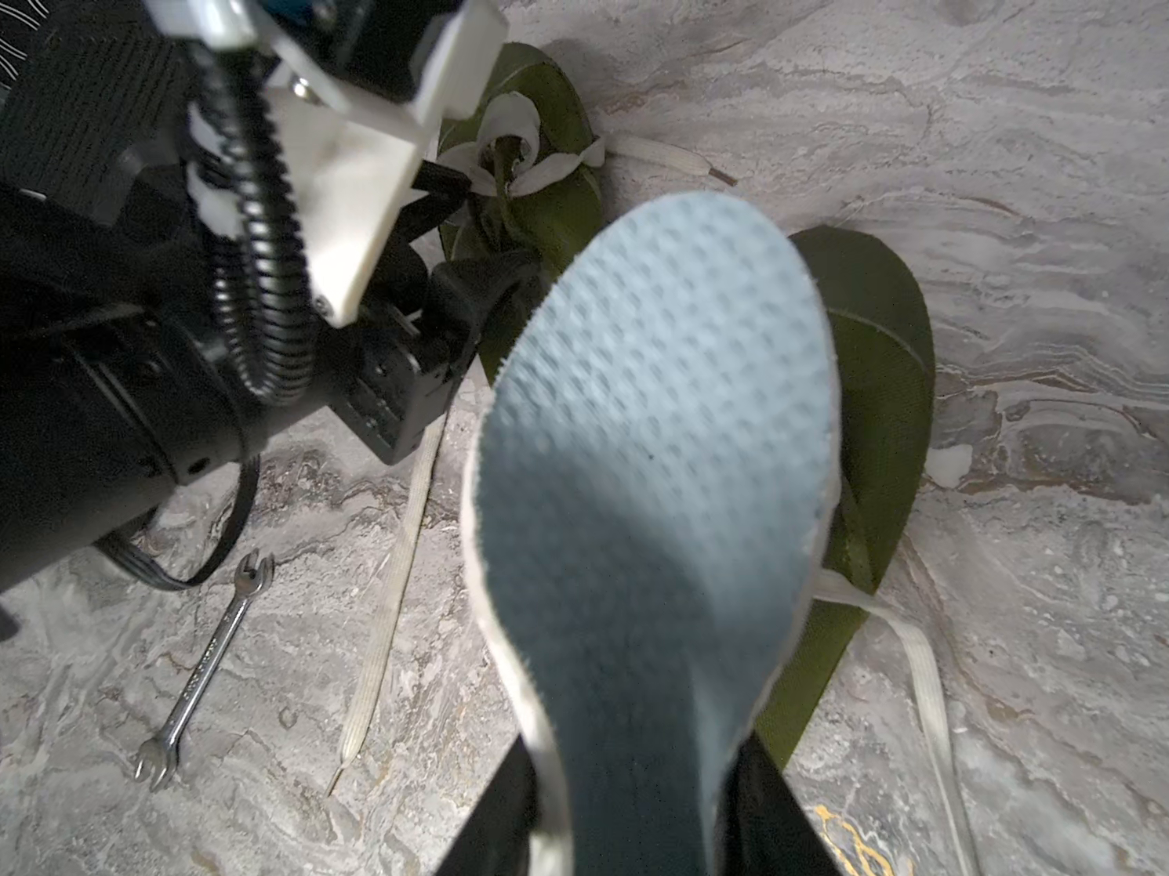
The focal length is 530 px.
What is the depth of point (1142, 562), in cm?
19.7
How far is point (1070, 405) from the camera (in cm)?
21.5
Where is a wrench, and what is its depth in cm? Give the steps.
Pixel: (252, 579)
Endpoints: (145, 782), (255, 565)
Size in pixels = √((255 - 145)² + (782 - 565)²) = 243 px
Actual size ≈ 14.5 cm
Distance from the camera = focal length · actual size / size in pixels = 530 · 14.5 / 243 = 31.6 cm
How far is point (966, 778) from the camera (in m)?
0.20
